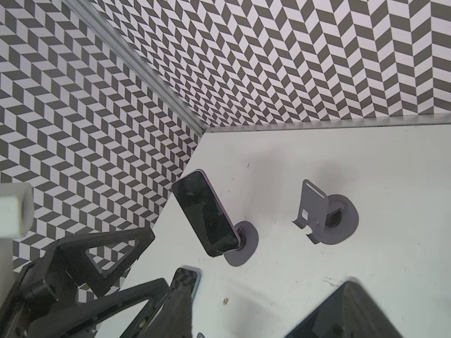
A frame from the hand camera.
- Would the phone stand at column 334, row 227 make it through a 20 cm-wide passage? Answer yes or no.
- yes
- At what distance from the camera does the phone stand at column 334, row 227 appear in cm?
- 43.1 cm
